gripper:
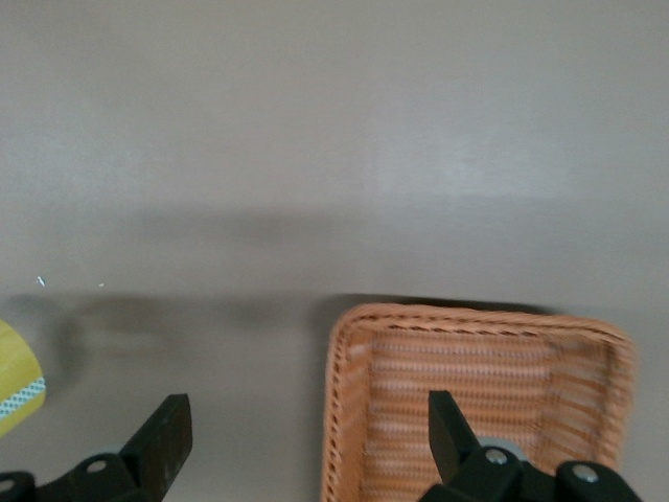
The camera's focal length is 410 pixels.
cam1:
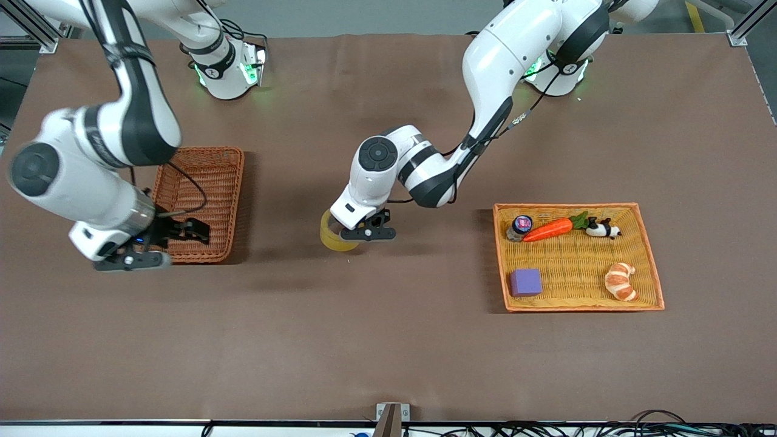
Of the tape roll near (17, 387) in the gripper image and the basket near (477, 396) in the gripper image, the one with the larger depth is the basket.
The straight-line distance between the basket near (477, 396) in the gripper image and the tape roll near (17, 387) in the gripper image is 15 inches.
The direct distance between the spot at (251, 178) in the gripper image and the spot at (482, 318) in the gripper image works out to 9 inches.
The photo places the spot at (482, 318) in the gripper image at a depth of 13 inches.
